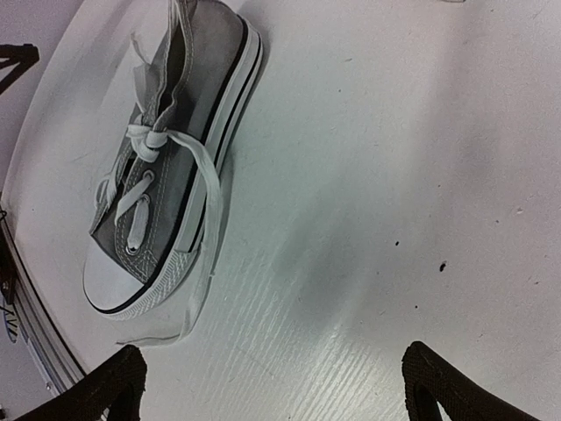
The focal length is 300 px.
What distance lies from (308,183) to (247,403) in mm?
152

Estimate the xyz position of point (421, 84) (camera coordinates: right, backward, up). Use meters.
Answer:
(0.088, -0.156, 0.076)

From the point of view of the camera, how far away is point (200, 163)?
0.184 meters

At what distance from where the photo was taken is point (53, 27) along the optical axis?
17.07 inches

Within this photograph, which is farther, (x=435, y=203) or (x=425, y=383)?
(x=435, y=203)

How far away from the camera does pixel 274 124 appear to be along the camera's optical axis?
0.642 feet

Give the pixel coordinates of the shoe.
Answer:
[167,148]

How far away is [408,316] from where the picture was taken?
14.5cm

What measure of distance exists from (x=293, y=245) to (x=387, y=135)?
3.35 inches

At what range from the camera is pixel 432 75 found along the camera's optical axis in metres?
0.154

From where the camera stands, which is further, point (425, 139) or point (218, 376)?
point (218, 376)

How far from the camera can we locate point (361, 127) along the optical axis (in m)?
0.170

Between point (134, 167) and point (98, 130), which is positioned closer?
point (134, 167)

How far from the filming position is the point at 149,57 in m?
0.272

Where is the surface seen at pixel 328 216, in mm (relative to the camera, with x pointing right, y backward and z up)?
(31, -172, -3)

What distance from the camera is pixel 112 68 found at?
306 mm

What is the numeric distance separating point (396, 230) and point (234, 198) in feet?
0.347

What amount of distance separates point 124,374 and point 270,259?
0.383ft
